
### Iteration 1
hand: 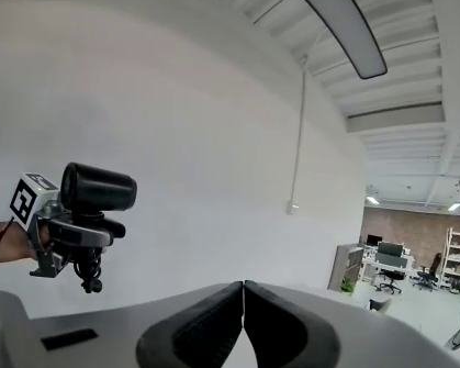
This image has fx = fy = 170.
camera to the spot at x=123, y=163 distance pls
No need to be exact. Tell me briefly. Estimated at 499 millimeters.

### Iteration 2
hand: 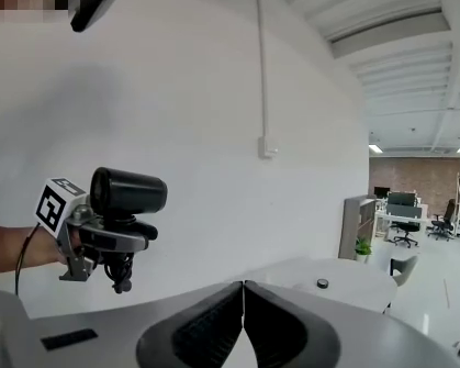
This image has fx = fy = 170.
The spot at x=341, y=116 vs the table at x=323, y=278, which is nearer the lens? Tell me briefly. Pretty sure it's the table at x=323, y=278.
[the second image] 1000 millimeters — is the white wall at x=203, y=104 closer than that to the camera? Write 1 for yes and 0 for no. 1
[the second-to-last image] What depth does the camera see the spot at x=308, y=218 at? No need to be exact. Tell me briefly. Estimated at 1045 millimeters.
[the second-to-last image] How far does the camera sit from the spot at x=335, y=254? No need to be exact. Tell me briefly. I'd estimate 1368 millimeters.
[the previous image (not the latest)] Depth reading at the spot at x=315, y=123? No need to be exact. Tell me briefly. Around 1075 millimeters.
